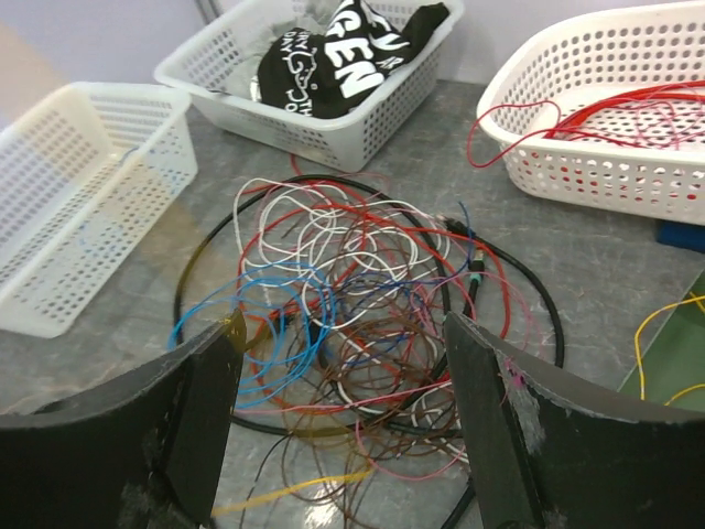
the green tray at (674, 358) less than 160 millimetres from the end effector fingertips
(yes/no)
Answer:
No
What depth would a depth sensor at the camera report for the black cloth at (320, 76) (millimeters)? No need to be exact. Tell me briefly.
Answer:
About 461 millimetres from the camera.
Operator check: the black cloth at (320, 76) left or right of TCP? Tell me briefly.
Answer:
Pretty sure it's left.
